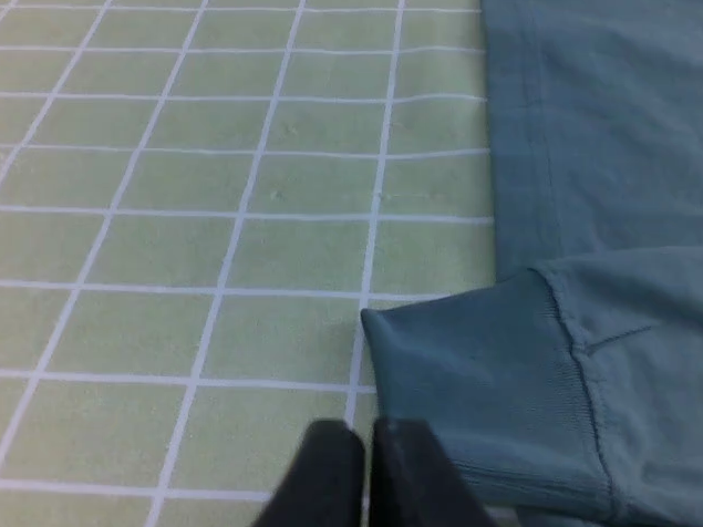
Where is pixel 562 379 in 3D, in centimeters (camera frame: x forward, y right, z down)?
(29.0, 6.1, 3.3)

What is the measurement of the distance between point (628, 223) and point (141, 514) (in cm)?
18.5

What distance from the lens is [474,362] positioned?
29.6 centimetres

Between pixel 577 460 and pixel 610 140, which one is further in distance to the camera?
pixel 610 140

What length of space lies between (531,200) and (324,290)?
0.272 ft

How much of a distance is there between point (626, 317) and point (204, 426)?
13.1cm

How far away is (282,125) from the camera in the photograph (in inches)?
15.54

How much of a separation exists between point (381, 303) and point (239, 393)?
55 millimetres

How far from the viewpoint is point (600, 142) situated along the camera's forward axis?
0.375 meters

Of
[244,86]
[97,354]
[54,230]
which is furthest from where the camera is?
[244,86]

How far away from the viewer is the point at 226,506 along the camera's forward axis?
264 millimetres

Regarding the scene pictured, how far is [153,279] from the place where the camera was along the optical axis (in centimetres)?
33.0

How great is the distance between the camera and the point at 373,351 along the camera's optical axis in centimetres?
30.0

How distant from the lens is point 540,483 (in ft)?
0.860

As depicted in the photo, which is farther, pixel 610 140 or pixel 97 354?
pixel 610 140

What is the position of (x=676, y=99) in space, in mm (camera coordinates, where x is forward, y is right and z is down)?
(396, 129, -65)

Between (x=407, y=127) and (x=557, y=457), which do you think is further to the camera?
(x=407, y=127)

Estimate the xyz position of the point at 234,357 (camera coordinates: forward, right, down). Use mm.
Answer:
(302, -35, 28)

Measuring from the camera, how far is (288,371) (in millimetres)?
298

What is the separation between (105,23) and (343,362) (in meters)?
0.246

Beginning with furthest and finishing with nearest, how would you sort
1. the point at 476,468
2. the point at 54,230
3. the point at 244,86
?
the point at 244,86 > the point at 54,230 > the point at 476,468

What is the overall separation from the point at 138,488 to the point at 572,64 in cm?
25.6

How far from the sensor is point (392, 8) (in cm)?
46.4
